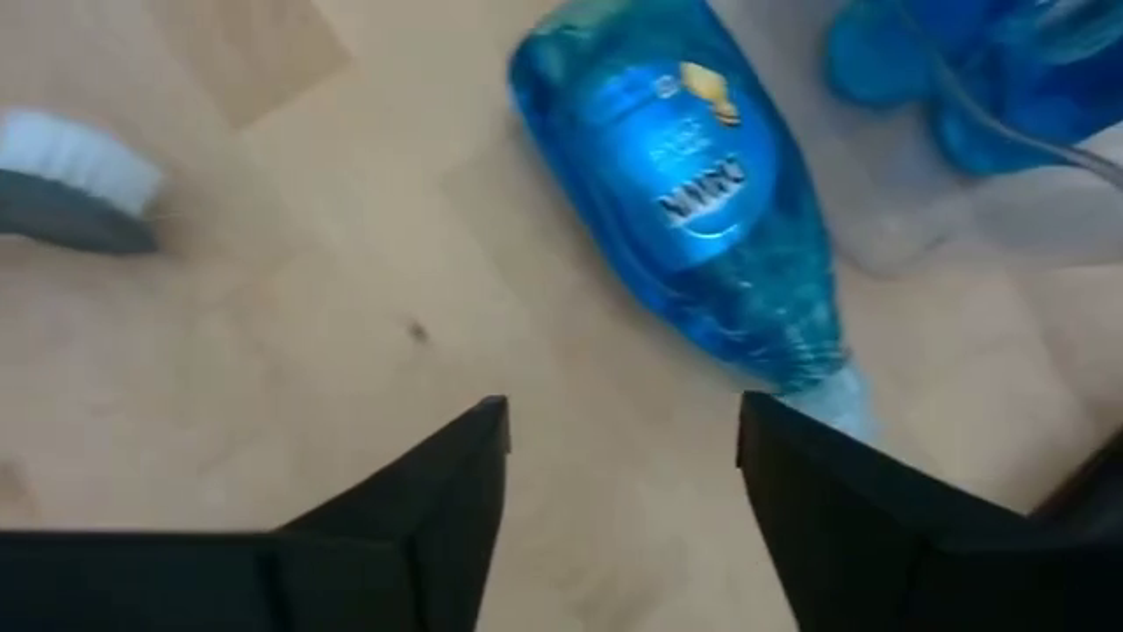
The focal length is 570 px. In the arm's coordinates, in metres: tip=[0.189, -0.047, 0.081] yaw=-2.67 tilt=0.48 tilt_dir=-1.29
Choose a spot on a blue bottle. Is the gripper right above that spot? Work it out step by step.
Blue bottle: at (713, 222)
Spot straight below the gripper: (570, 400)
Offset right in the image ≈ 0.040 m
Offset up in the image ≈ 0.054 m
Image right, in the arm's axes = (cos(yaw), sin(yaw)) = (cos(-2.67), sin(-2.67)) = (-0.891, -0.454)
Image up, in the arm's axes = (-sin(yaw), cos(yaw)) = (0.454, -0.891)
Move = offset right × image right + offset up × image up = 0.040 × (-0.891, -0.454) + 0.054 × (0.454, -0.891) = (-0.011, -0.066) m
Target = tip + move = (0.189, -0.047) + (-0.011, -0.066) = (0.178, -0.113) m
Length of the move = √((-0.011)² + (-0.066)²) = 0.067 m
Lined up (within 0.02 m)? 0.067 ≥ 0.02, so no
